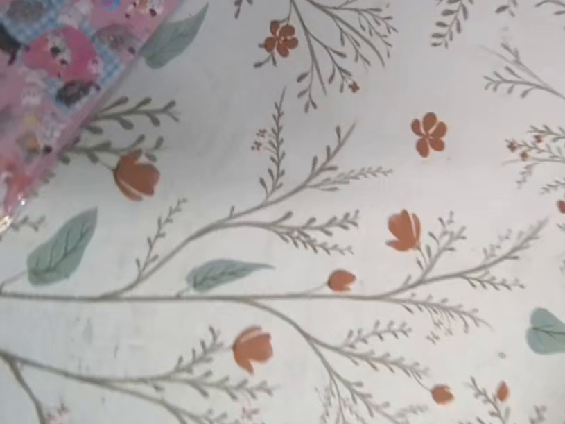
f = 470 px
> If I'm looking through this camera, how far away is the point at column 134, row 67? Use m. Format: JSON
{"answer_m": 0.179}
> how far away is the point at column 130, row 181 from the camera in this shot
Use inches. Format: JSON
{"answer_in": 7.0}
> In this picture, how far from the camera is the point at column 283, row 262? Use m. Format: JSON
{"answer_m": 0.181}
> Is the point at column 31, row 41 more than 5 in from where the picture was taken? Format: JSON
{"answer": true}
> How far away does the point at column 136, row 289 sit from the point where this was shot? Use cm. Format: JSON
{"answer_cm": 17.5}
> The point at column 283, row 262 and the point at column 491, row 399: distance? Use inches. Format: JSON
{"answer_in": 4.1}
